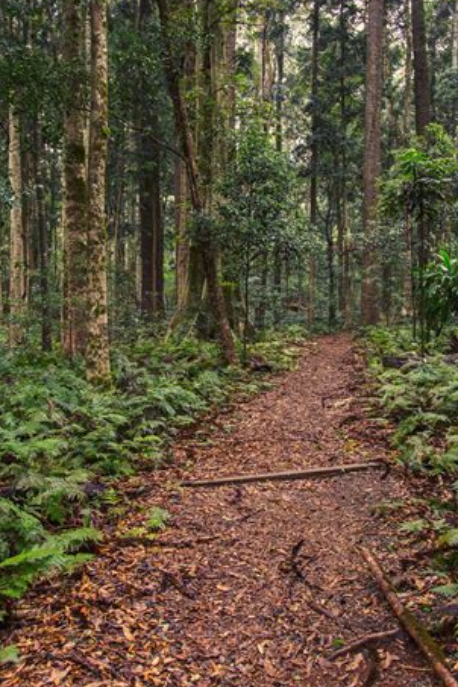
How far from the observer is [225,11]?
486 inches

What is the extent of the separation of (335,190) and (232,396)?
2017cm

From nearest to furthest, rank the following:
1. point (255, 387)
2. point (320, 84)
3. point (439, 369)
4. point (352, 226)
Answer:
point (439, 369) < point (255, 387) < point (320, 84) < point (352, 226)

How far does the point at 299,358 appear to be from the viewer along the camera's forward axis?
50.0ft

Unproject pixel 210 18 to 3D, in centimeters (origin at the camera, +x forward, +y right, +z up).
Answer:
(1402, -46, 803)

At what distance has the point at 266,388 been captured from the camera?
36.3 feet

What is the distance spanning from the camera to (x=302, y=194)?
2017 cm

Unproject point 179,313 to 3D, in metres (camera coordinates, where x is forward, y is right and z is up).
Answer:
(13.88, -1.17, 0.74)

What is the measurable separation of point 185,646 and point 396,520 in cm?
219

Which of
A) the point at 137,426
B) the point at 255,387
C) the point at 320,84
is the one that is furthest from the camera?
the point at 320,84

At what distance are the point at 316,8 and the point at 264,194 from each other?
16.5 meters

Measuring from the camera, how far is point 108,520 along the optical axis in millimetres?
5195

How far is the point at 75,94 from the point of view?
9370 mm

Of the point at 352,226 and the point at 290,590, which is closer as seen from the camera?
the point at 290,590

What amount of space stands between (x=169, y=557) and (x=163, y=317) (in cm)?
1587

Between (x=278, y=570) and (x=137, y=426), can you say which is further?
(x=137, y=426)

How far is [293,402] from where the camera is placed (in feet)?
32.5

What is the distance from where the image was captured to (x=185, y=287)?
14.3 meters

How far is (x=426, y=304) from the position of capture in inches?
416

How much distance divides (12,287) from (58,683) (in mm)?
15068

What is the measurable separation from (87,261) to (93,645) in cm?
652

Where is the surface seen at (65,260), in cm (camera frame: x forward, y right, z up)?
(1030, -287, 149)

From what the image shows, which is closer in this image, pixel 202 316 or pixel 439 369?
pixel 439 369
